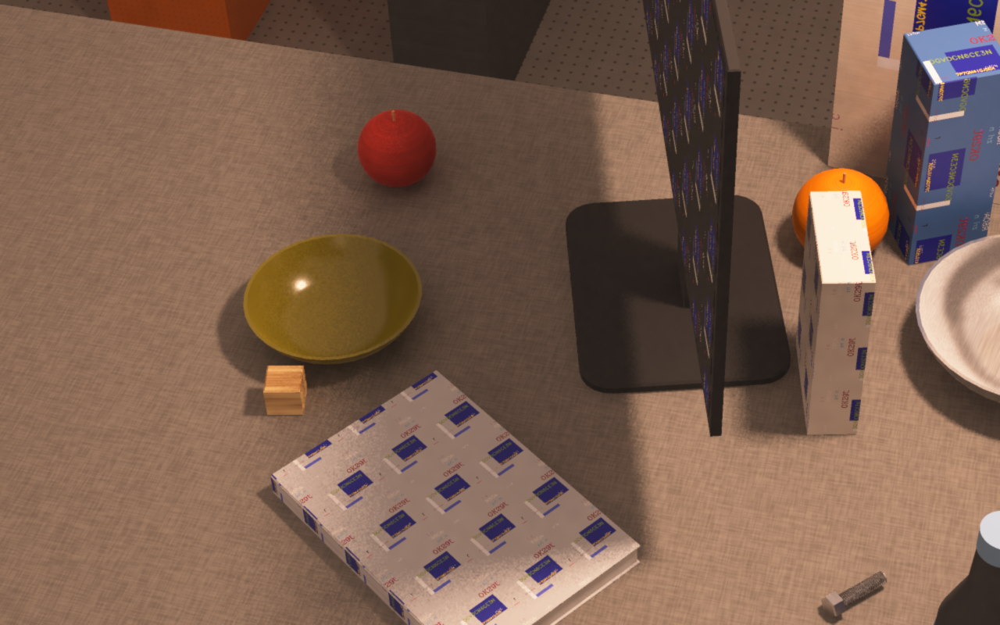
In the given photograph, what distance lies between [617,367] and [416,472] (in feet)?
0.64

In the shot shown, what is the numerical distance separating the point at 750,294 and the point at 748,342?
0.06 metres

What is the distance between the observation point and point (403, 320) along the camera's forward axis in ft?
5.34

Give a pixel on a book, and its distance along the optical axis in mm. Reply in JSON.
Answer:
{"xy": [453, 515], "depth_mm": 1481}

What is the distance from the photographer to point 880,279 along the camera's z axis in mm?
1666

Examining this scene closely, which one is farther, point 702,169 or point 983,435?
point 983,435

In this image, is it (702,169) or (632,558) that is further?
(632,558)

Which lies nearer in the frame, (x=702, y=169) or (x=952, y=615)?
(x=952, y=615)

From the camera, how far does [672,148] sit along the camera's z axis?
154.7cm

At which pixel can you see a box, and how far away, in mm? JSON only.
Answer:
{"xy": [834, 312], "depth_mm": 1451}

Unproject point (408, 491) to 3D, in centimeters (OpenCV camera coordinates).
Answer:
(-6.9, 13.5, 149.9)

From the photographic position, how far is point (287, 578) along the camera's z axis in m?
1.47

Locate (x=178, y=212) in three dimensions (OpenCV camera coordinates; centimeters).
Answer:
(-28.5, -8.9, 176.3)

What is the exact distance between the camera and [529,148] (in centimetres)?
180.4

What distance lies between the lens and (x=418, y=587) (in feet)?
4.71

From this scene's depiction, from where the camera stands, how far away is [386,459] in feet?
5.00

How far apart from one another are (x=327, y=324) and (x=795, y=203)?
0.40 metres

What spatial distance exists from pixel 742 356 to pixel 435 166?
361 millimetres

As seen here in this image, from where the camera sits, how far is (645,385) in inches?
62.24
